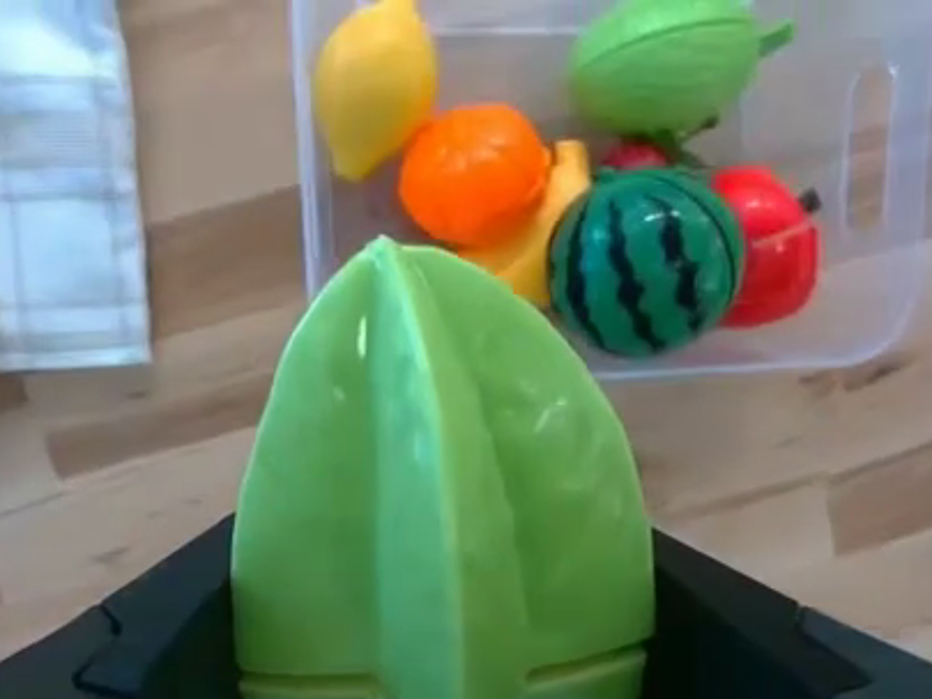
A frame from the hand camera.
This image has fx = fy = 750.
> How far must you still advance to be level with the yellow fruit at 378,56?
Roughly 7.0 in ahead of the tips.
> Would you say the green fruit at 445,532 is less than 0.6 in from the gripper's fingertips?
no
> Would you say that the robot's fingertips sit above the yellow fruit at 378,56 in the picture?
No.
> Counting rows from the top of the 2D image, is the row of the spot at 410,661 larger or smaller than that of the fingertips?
The row number is larger for the spot at 410,661.
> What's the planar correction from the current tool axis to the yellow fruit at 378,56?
It's 0.3 in left and 3.4 in up.
